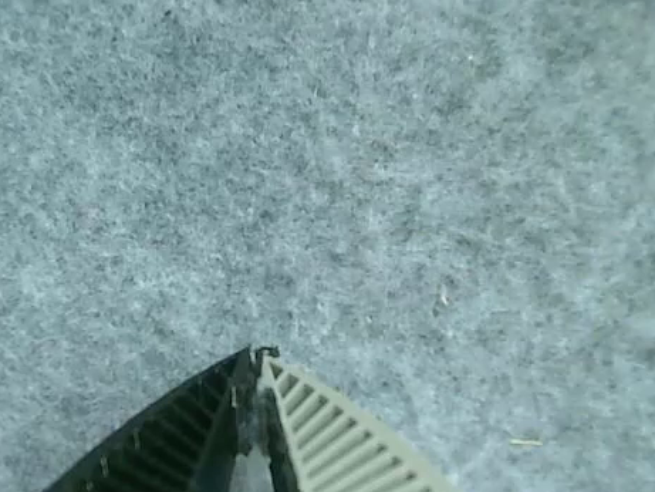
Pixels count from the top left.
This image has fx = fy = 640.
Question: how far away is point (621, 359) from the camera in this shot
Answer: 5.0 in

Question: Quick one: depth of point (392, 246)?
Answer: 4.9 in

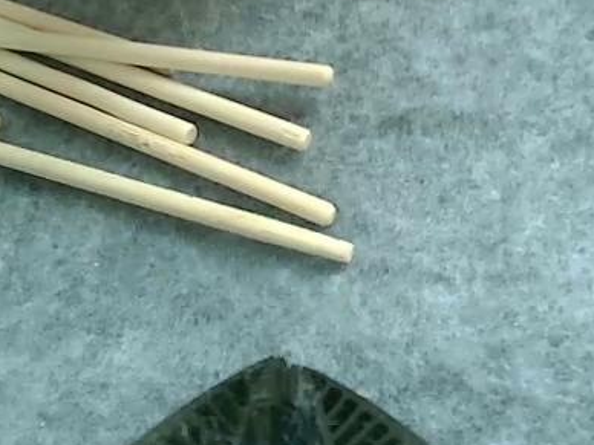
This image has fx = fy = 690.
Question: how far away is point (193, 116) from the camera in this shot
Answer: 7.1 in

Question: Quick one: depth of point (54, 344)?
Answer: 6.4 in

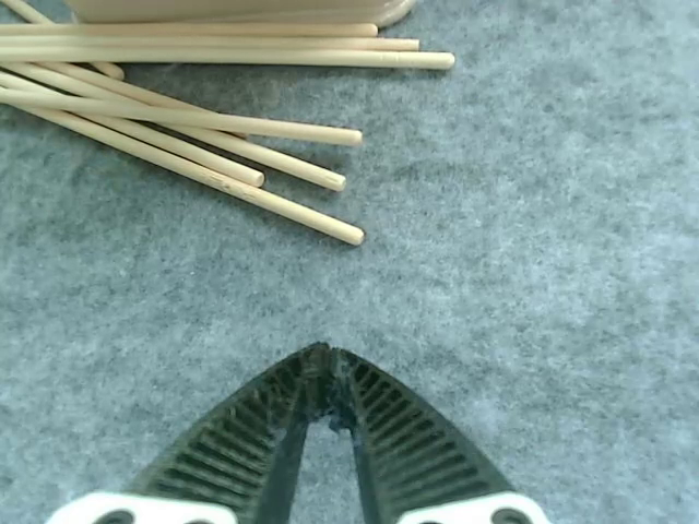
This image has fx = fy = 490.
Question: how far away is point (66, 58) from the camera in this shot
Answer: 7.5 in

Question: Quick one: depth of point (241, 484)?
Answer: 3.3 in

